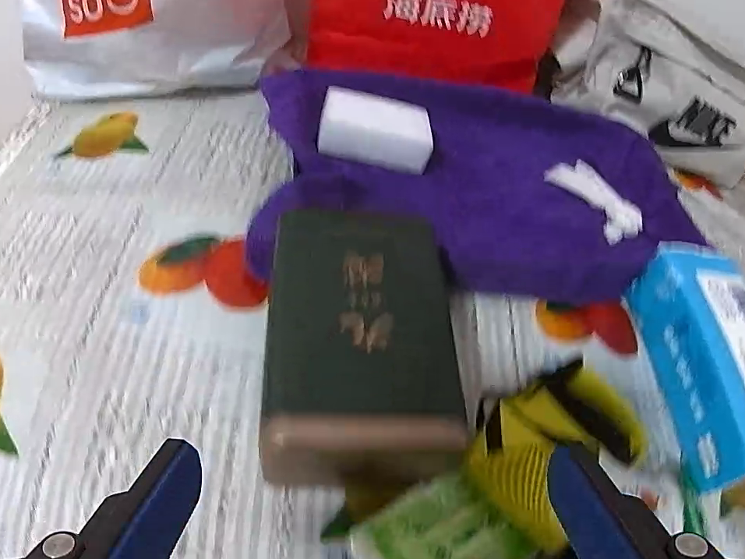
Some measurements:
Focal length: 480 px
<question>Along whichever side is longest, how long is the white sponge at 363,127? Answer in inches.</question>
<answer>I'd put the white sponge at 363,127 at 3.2 inches.</answer>
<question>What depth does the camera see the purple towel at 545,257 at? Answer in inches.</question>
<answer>The camera is 10.8 inches from the purple towel at 545,257.</answer>
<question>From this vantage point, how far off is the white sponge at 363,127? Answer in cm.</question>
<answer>32.1 centimeters from the camera.</answer>
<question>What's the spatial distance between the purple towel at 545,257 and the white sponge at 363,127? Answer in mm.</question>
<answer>My estimate is 155 millimeters.</answer>
